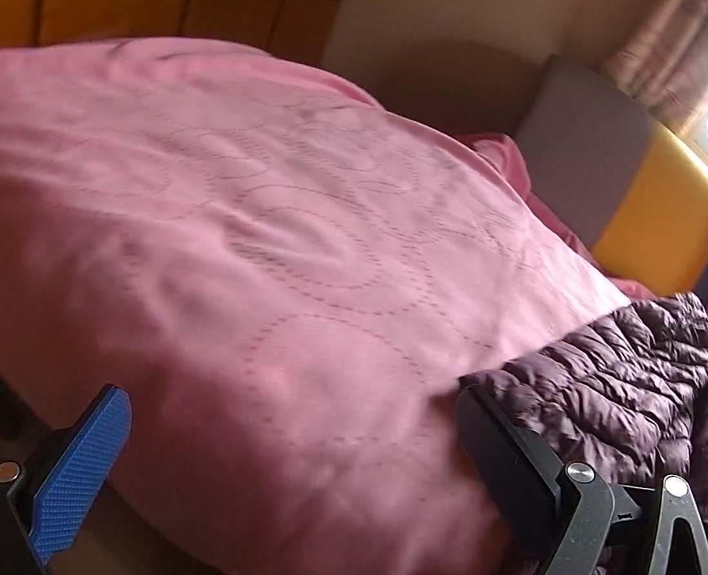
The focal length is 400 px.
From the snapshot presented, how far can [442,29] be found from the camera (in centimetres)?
122.9

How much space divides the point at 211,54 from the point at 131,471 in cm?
58.3

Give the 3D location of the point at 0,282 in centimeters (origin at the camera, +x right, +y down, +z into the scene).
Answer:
(-23.5, -0.2, 18.9)

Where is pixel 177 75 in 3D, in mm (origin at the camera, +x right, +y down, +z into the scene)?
(-229, -289, 443)

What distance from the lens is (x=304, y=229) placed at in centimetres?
30.2

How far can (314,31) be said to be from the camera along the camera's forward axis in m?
1.31

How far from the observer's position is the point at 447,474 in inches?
7.67

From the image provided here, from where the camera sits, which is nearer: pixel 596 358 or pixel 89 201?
pixel 89 201

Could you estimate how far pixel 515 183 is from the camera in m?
1.00

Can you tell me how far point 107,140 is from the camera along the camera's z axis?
0.28 meters

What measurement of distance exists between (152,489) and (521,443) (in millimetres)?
175

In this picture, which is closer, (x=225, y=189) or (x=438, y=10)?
(x=225, y=189)

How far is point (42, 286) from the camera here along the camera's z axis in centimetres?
18.7

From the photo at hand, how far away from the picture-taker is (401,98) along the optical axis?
142.8 cm

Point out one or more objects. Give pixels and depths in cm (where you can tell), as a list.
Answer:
- pink cover (230, 249): 25.3 cm
- jacket (643, 390)

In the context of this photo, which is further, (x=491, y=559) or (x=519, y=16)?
(x=519, y=16)

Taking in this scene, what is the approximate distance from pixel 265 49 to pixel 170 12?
1.483ft

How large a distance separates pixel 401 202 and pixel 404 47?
1.25 metres
